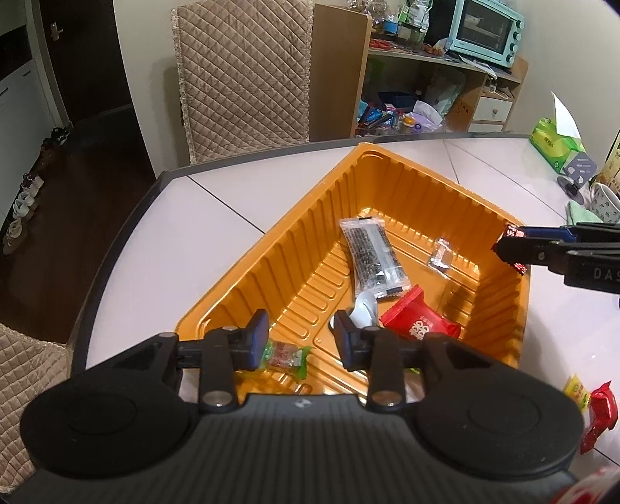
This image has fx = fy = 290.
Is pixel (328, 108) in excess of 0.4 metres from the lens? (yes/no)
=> yes
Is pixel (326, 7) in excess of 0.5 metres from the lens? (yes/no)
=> yes
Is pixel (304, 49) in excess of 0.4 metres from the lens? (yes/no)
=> yes
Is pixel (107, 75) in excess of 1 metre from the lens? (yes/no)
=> yes
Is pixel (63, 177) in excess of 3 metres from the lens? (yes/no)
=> no
